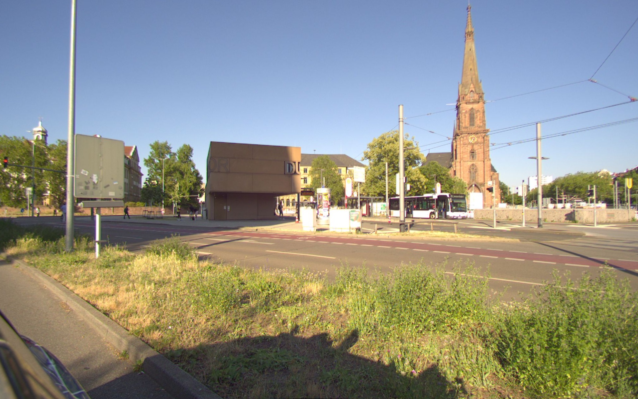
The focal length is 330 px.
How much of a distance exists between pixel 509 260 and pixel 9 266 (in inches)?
518

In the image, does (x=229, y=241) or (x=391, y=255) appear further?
(x=229, y=241)

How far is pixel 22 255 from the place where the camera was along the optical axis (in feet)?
30.4

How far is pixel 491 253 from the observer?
10316mm

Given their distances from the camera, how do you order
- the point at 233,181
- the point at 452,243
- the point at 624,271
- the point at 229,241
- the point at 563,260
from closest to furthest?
the point at 624,271
the point at 563,260
the point at 452,243
the point at 229,241
the point at 233,181

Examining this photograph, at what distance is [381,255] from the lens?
10350 mm

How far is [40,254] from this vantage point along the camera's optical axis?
9.06 m

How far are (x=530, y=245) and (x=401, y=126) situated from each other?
908cm

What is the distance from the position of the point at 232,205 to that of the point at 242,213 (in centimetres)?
144

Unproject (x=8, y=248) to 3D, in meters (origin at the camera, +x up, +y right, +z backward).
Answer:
(-1.57, -9.80, -10.62)

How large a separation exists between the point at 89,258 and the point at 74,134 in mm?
3245

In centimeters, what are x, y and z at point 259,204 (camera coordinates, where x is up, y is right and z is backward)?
(-69, -608, -3717)

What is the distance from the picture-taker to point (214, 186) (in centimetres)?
3177

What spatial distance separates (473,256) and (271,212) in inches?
1155

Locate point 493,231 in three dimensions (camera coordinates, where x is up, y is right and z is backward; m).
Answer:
(-2.13, 11.78, -21.74)

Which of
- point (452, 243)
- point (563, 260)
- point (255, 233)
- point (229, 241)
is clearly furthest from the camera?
point (255, 233)

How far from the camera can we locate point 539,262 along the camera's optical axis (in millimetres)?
8905

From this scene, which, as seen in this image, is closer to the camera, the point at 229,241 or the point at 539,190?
the point at 229,241

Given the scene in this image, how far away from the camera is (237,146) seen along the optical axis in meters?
32.6

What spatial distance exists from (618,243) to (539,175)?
10.2 meters

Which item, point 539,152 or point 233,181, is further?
point 233,181

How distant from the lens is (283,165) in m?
34.1

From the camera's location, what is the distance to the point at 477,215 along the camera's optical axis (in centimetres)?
4378
